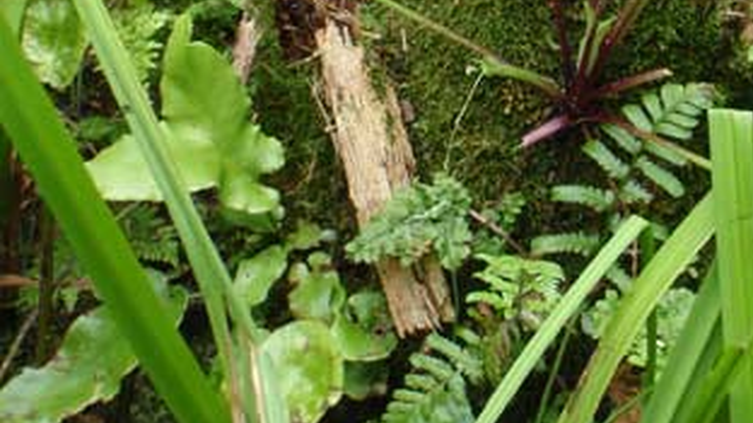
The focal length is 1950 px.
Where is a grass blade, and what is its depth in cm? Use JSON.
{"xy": [744, 308], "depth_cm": 75.9}
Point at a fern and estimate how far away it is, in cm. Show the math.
Location: (643, 151)
Edge pixels: (590, 209), (705, 83)
Size in pixels = sqrt((705 - 590)^2 + (209 - 83)^2) = 171 px
Physical size ≈ 8.2 cm
Distance from the camera = focal length * physical size / size in pixels = 1950 * 8.2 / 171 = 93.5 cm
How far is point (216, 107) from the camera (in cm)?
95.5
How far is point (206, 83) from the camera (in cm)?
95.2
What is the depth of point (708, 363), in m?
0.785
